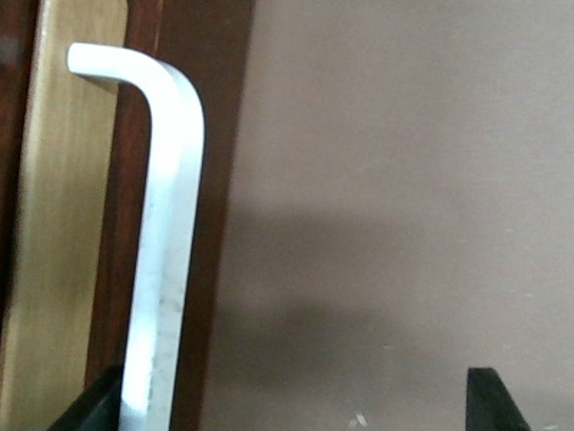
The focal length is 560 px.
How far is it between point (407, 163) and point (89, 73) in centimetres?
16.1

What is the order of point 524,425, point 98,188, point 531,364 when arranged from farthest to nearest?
point 531,364 > point 98,188 > point 524,425

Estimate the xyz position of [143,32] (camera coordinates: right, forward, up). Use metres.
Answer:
(-0.043, 0.168, 0.055)

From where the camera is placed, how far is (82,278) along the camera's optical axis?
0.517ft

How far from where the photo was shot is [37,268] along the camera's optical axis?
144 millimetres

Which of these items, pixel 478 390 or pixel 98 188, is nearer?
pixel 478 390

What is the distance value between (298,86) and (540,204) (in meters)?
0.129

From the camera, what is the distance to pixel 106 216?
0.535 ft

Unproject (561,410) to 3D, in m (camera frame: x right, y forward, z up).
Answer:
(0.124, 0.242, -0.088)

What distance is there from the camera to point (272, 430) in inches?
11.52

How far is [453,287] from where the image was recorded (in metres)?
0.256

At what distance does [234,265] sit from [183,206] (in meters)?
0.166

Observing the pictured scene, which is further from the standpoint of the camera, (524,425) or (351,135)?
(351,135)

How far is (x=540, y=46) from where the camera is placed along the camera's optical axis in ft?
0.774

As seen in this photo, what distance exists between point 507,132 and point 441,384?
122mm

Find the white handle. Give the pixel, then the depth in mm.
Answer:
[162,251], 130 mm

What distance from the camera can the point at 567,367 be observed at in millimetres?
241

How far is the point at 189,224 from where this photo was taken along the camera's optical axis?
0.437ft
